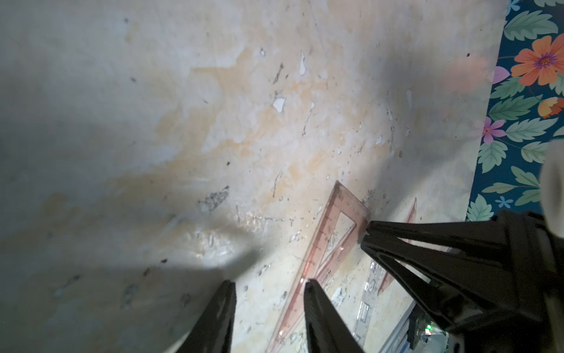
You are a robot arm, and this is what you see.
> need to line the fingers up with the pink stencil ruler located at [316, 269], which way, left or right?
right
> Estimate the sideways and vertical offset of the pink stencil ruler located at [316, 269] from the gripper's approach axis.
right 32 mm / down 31 mm
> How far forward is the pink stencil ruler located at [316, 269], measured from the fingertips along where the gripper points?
37 mm
